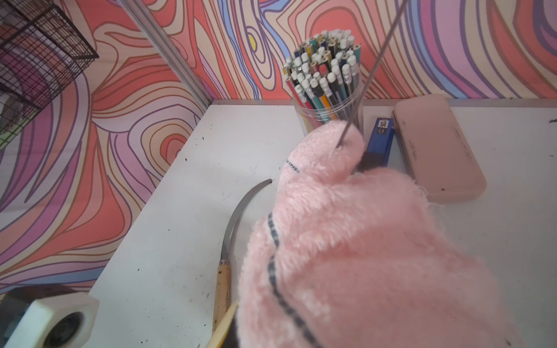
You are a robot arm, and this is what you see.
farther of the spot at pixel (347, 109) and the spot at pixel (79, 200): spot at pixel (79, 200)
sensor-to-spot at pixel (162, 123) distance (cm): 57
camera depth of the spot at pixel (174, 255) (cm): 39
